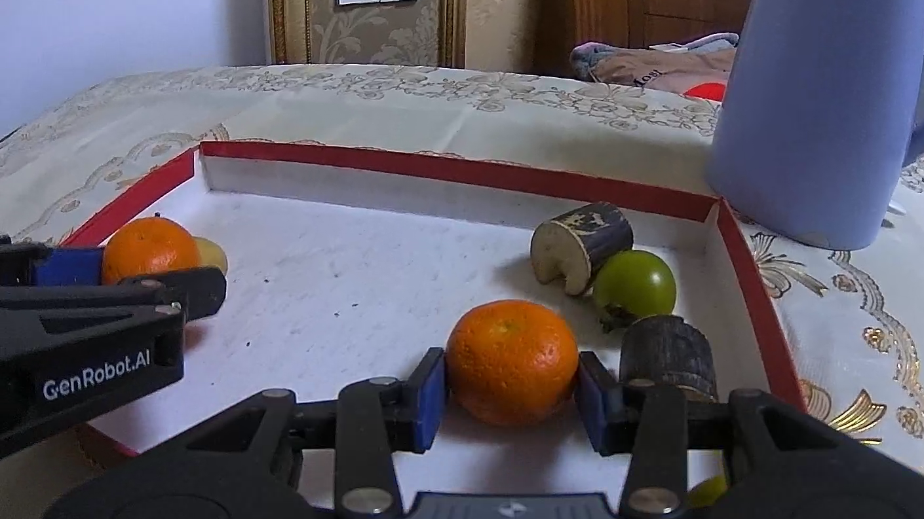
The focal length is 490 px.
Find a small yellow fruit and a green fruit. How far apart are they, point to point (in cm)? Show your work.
Small yellow fruit: pixel (213, 253), depth ≈ 19.8 cm
Green fruit: pixel (634, 284), depth ≈ 18.2 cm
Offset across the image ≈ 18.6 cm
Depth offset = 19.8 - 18.2 = 1.6 cm
Distance = sqrt(offset across the image^2 + depth offset^2) = sqrt(18.6^2 + 1.6^2) = 18.7 cm
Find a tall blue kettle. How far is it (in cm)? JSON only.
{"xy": [833, 76], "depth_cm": 23.6}
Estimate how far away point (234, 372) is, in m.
0.164
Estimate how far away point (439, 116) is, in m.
0.405
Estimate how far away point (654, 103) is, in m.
0.495
